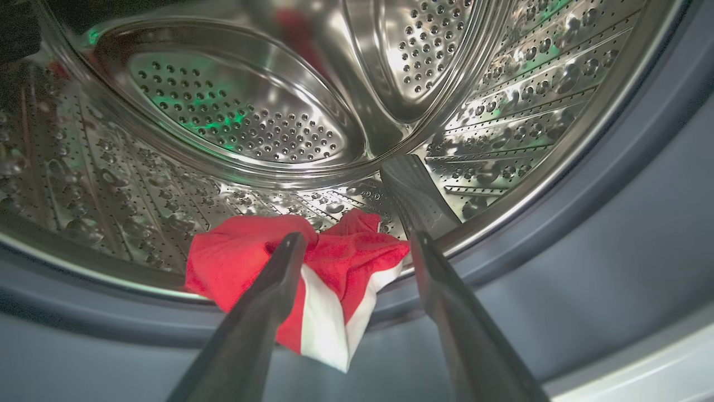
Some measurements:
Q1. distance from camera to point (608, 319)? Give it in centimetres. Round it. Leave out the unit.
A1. 11

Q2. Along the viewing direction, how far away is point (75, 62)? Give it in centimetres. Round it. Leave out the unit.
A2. 26

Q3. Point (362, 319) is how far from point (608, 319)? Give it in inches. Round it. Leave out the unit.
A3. 4

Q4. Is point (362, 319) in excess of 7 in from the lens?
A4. Nope.

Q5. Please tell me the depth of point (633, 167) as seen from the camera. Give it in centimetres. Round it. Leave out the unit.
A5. 11

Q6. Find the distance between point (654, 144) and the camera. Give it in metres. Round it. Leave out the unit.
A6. 0.11

